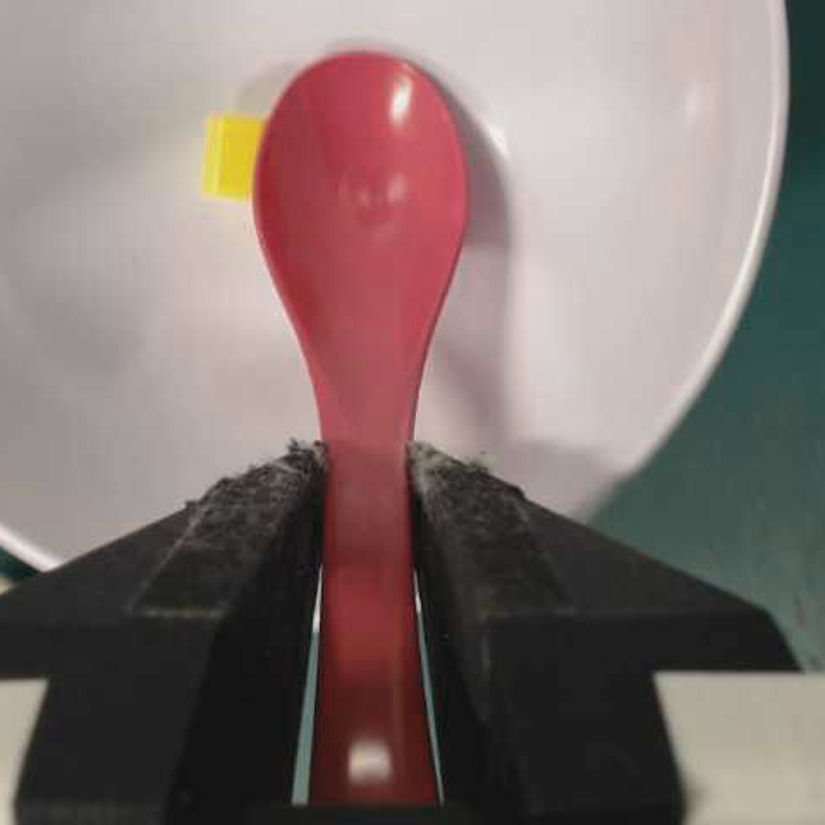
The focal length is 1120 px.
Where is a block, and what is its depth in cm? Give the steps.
Pixel: (229, 158)
Edge pixels: (223, 198), (237, 113)
Apparent size = √((237 - 223)² + (198 - 113)²) = 86 px
True size ≈ 1.7 cm
Distance from the camera = focal length × true size / apparent size = 1120 × 1.7 / 86 = 22.1 cm
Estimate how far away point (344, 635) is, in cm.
14.9
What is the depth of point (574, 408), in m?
0.191
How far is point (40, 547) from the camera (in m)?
0.192
